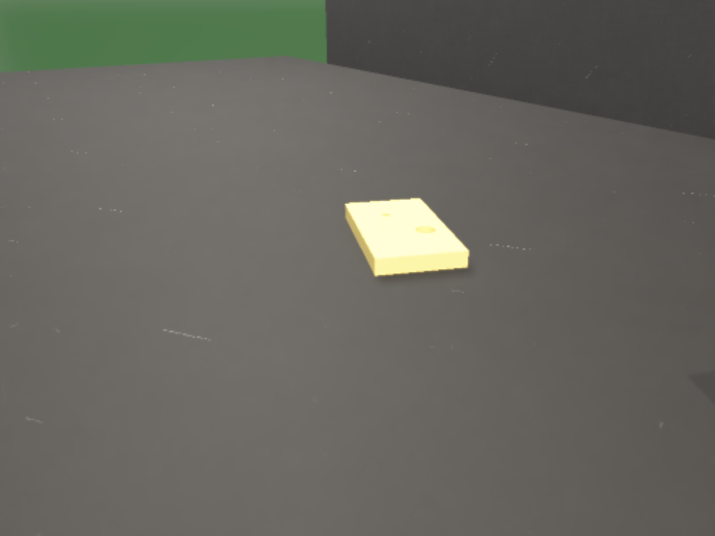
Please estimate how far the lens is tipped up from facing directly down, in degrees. 65
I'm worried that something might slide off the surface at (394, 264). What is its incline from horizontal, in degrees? 88
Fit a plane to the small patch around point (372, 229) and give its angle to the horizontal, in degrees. 0
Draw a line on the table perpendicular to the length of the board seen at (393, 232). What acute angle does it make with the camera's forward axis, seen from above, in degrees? 79
